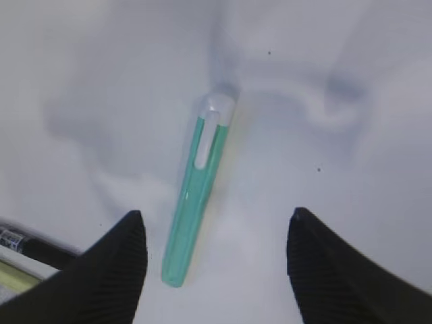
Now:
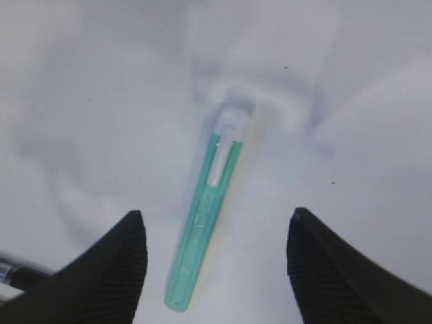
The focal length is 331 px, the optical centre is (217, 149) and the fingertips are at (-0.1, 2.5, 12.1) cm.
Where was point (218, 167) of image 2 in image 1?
[205, 150]
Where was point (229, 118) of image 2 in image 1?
[213, 104]
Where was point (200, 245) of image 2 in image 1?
[192, 224]
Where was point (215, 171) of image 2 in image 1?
[202, 154]
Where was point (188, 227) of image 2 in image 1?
[180, 207]
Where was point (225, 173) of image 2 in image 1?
[212, 156]
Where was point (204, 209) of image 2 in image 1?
[193, 190]
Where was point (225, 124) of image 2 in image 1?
[210, 109]
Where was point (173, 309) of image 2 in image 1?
[168, 284]
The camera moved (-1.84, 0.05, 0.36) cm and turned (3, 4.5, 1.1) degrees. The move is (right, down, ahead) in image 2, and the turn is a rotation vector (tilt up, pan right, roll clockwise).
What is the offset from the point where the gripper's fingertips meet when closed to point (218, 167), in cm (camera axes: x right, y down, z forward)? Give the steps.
Same point in image 1: (205, 150)
Lens distortion: small
Without the rotation = (205, 150) rotated by (-3, -4.5, -1.1) degrees = (179, 168)
Shift in x = 179 - 218 = -39 px
Pixels from centre = 179 - 217 = -38 px
Depth = (focal length * move right - pixels from centre * move ahead) / shift = (331 * (-1.84) - (-38) * 0.36) / (-39) = (-609.04 - (-13.68)) / (-39) = -595.36 / (-39) = 15.3 cm
Right of the camera = (x - centre x) * depth / focal length = (218 - 217) * 15.3 / 331 = 0.0 cm
Down from the camera = (y - centre y) * depth / focal length = (167 - 149) * 15.3 / 331 = 0.8 cm
Offset = (right, down, depth) - fingertips = (0.0, 0.8, 15.3) - (-0.1, 2.5, 12.1) = (0.1, -1.7, 3.2) cm
Between the fingers? no
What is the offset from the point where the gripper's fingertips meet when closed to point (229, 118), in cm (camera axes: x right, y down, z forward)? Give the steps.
Same point in image 1: (213, 104)
Lens distortion: small
Without the rotation = (213, 104) rotated by (-3, -4.5, -1.1) degrees = (186, 122)
Shift in x = 186 - 229 = -43 px
Pixels from centre = 186 - 217 = -31 px
Depth = (focal length * move right - pixels from centre * move ahead) / shift = (331 * (-1.84) - (-31) * 0.36) / (-43) = (-609.04 - (-11.16)) / (-43) = -597.88 / (-43) = 13.9 cm
Right of the camera = (x - centre x) * depth / focal length = (229 - 217) * 13.9 / 331 = 0.5 cm
Down from the camera = (y - centre y) * depth / focal length = (118 - 149) * 13.9 / 331 = -1.3 cm
Offset = (right, down, depth) - fingertips = (0.5, -1.3, 13.9) - (-0.1, 2.5, 12.1) = (0.6, -3.8, 1.8) cm
Between the fingers? no
